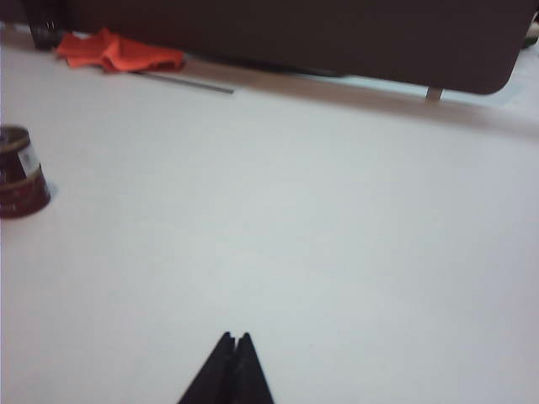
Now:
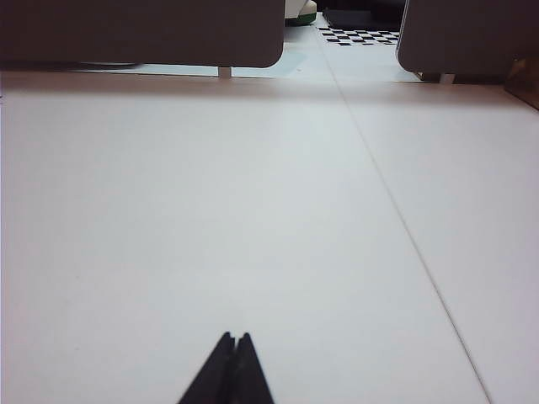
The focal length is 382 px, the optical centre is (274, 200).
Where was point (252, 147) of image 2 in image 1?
[465, 184]
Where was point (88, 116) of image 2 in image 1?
[303, 122]
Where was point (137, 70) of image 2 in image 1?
[344, 82]
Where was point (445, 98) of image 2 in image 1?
out of view
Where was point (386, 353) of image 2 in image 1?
out of view
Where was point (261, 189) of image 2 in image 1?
[478, 235]
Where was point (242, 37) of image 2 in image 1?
[466, 62]
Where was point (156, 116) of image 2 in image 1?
[364, 132]
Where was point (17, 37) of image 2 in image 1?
[251, 39]
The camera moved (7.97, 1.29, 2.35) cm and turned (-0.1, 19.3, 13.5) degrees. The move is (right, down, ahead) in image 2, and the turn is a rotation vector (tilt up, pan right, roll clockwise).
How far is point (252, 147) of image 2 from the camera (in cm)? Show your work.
In image 1: (465, 184)
Lens distortion: small
Without the rotation = (465, 184) rotated by (0.1, -19.3, -13.5) degrees = (316, 159)
Shift in x = 316 - 252 = 64 px
Pixels from centre = 316 - 274 = 42 px
Depth = (focal length * move right - pixels from centre * move ahead) / shift = (382 * 7.97 - 42 * 2.35) / 64 = (3044.54 - 98.7) / 64 = 2945.84 / 64 = 46.0 cm
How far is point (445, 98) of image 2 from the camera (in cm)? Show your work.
In image 1: out of view, so can't triangulate
Estimated depth ~ 63.9 cm
